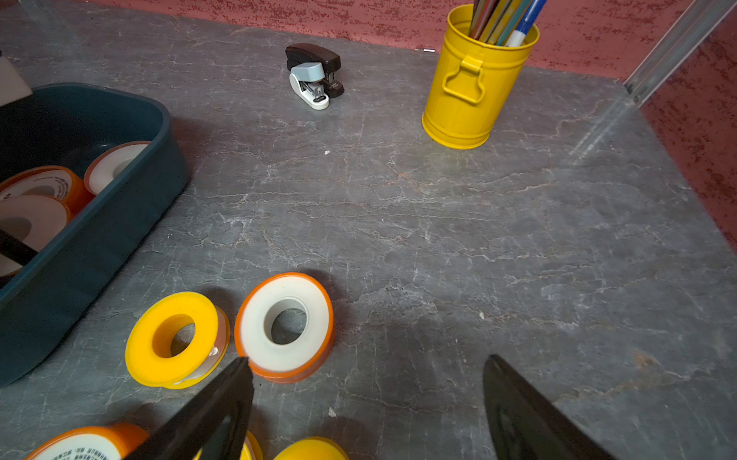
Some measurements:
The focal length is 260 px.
After rotating the photo 90 degrees clockwise, is the orange-sided plastic tape roll located at <288, 363> higher or lower than the orange-rimmed roll located at <57, 187>? Lower.
If the box drawn around the yellow roll located at <154, 368> is expanded until it covers the orange-sided plastic tape roll located at <288, 363> too, which vertical edge of the box stays where it was, the left or right one? Left.
Which side border of the image, left or right, has less space between it and the yellow roll located at <154, 368>? Left.
